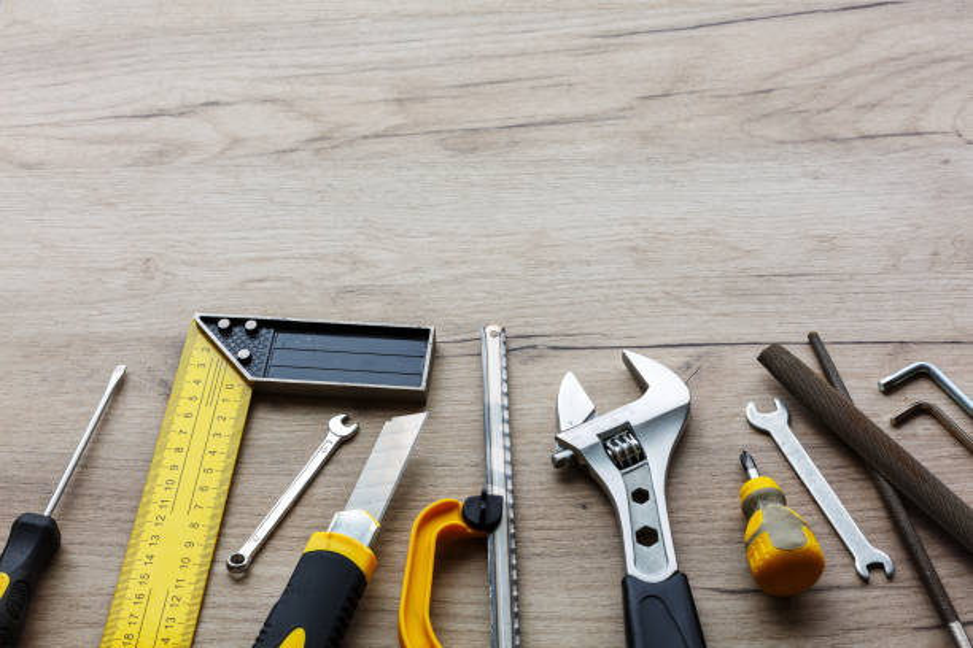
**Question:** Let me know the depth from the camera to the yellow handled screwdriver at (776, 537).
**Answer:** Around 495 mm

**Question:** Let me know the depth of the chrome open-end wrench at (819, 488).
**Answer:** Around 548 mm

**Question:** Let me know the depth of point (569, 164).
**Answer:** Around 682 mm

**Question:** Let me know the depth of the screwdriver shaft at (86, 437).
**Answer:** Around 578 mm

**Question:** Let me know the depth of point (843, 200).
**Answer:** Around 654 mm

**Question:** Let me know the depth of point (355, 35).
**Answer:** Around 755 mm

